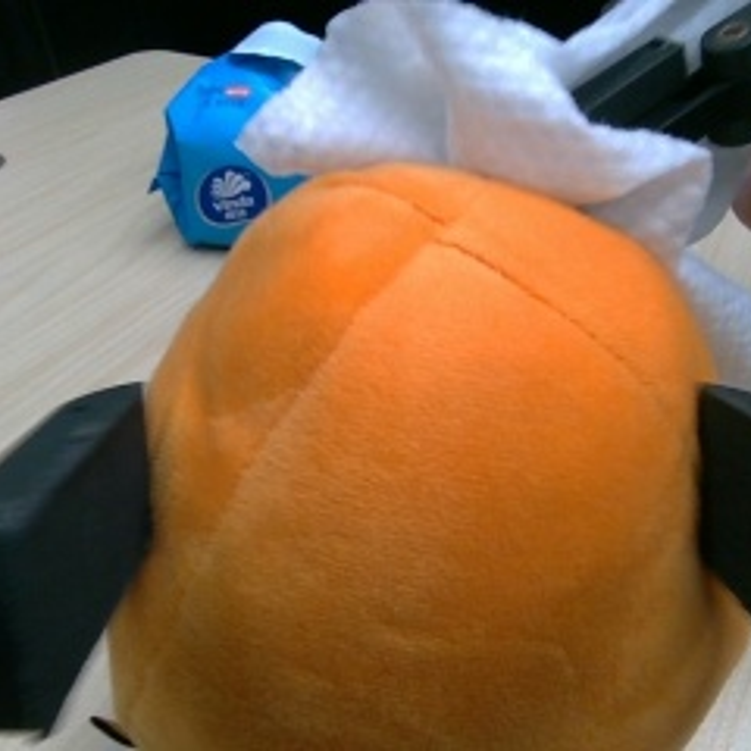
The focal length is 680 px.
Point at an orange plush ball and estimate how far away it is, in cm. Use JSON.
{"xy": [424, 586], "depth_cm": 7.4}
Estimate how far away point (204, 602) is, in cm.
7.8
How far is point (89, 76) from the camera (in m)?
0.551
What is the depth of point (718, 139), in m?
0.124
